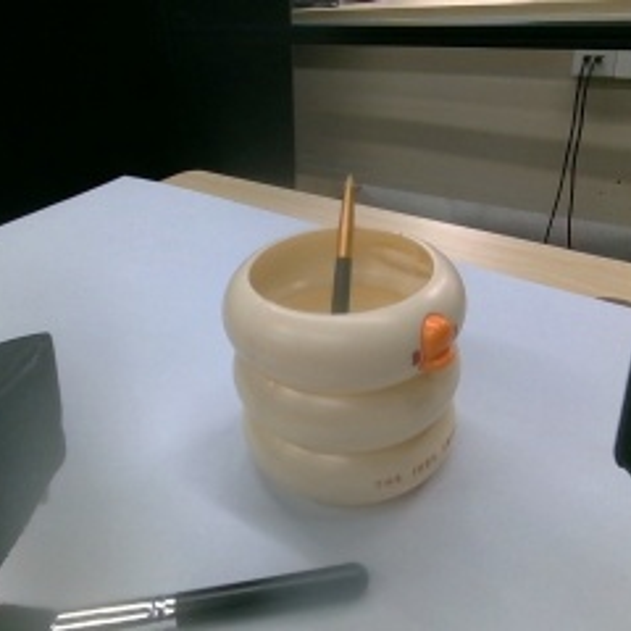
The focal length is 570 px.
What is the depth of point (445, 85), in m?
1.487
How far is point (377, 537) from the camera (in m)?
0.245
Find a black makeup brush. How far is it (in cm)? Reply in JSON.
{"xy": [180, 606], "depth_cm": 21.7}
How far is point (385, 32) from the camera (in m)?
1.126
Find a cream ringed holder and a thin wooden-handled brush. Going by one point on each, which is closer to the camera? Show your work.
Cream ringed holder: pixel (348, 364), depth ≈ 21.2 cm
Thin wooden-handled brush: pixel (345, 243), depth ≈ 26.6 cm
Depths: 21.2 < 26.6
Closer: cream ringed holder
